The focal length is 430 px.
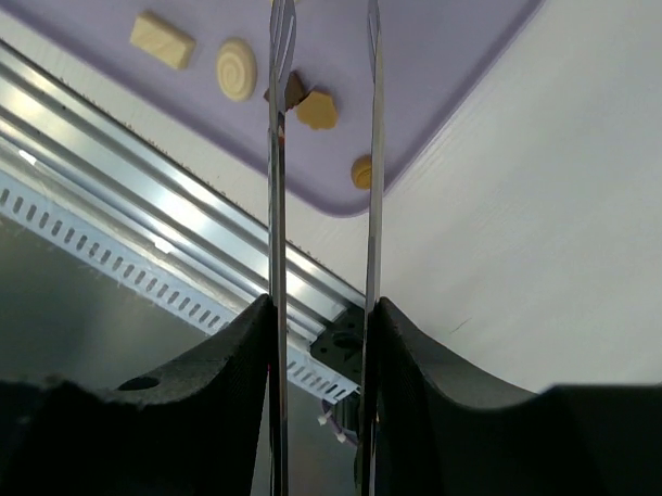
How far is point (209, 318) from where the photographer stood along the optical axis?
0.40 metres

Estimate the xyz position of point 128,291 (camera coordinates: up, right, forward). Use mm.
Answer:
(-39, -183, 382)

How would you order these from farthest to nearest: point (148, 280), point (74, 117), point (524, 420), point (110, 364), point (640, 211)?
point (110, 364), point (148, 280), point (640, 211), point (74, 117), point (524, 420)

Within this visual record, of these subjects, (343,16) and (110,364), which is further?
(110,364)

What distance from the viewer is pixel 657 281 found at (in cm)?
36.2

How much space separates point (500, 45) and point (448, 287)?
0.634 feet

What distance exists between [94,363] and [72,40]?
0.30 metres

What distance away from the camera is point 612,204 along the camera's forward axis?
1.071 feet

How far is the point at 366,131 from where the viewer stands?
0.985 ft

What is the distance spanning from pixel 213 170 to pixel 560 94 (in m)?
0.25

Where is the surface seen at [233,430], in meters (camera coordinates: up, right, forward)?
(-0.036, -0.019, 0.082)

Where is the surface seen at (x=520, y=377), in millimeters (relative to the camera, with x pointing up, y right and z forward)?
(-130, 191, 426)

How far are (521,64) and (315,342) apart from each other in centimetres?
28.3

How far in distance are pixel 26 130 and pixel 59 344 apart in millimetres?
215

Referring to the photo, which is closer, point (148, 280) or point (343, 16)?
point (343, 16)

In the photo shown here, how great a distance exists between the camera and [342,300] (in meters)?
0.38

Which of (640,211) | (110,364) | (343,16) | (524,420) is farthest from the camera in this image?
(110,364)

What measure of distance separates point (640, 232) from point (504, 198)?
0.12 metres

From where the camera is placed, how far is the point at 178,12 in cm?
26.5

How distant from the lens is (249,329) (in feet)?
0.36

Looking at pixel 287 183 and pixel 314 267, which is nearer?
pixel 287 183

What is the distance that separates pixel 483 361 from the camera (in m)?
0.42

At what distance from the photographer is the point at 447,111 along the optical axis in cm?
28.8
